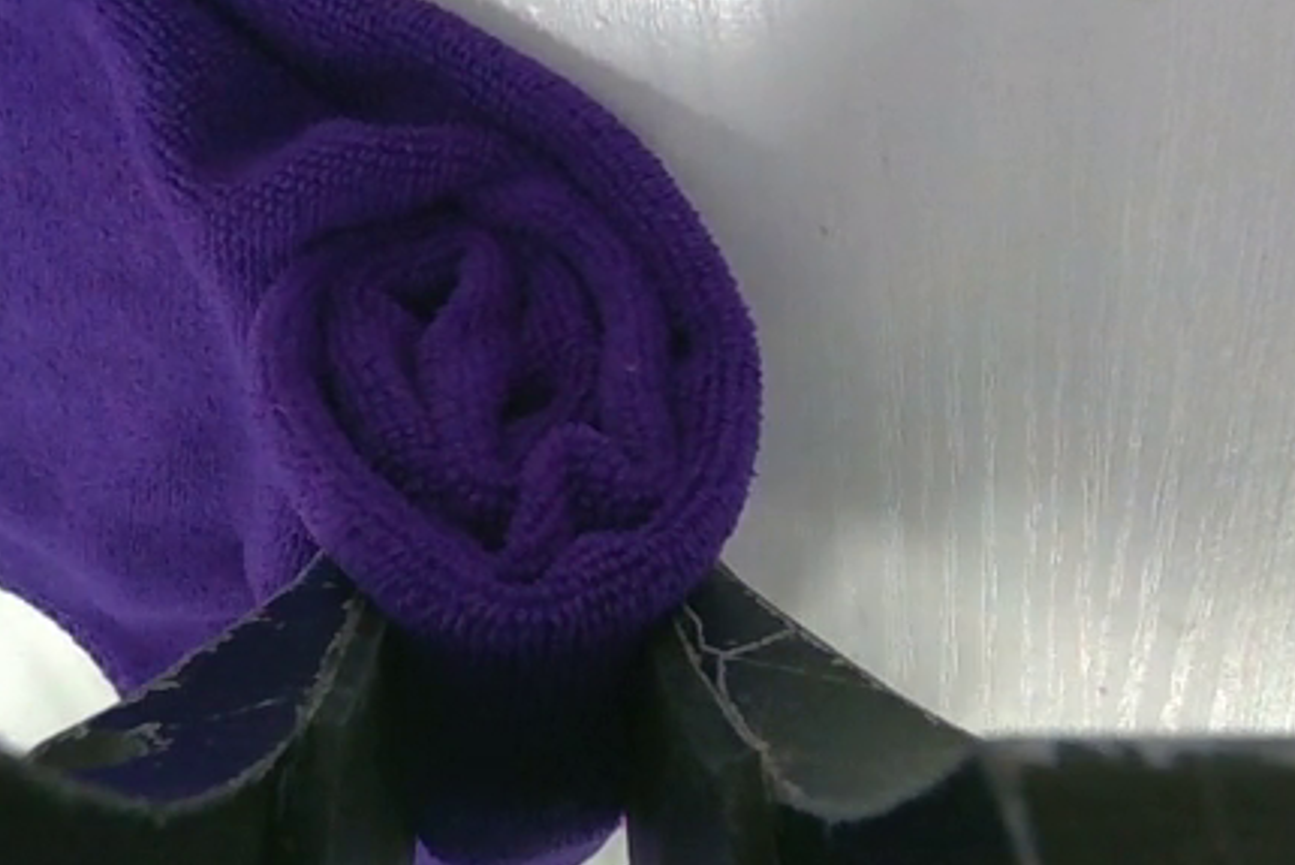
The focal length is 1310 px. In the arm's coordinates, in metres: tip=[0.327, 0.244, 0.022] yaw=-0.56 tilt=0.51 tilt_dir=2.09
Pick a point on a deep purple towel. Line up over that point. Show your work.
Deep purple towel: pixel (109, 254)
Where the gripper would land: (578, 413)
Gap right in the image ~ -0.061 m
Gap up in the image ~ 0.013 m
Image right, in the arm's axes = (cos(yaw), sin(yaw)) = (cos(-0.56), sin(-0.56)) = (0.847, -0.531)
Image up, in the arm's axes = (-sin(yaw), cos(yaw)) = (0.531, 0.847)
Move = gap right * image right + gap up * image up = -0.061 * (0.847, -0.531) + 0.013 * (0.531, 0.847) = (-0.045, 0.043) m
Goal = tip + move = (0.327, 0.244) + (-0.045, 0.043) = (0.282, 0.287) m
Length of the move = sqrt((-0.045)**2 + 0.043**2) = 0.062 m
Already lined up (within 0.02 m)? 0.062 >= 0.02, so no
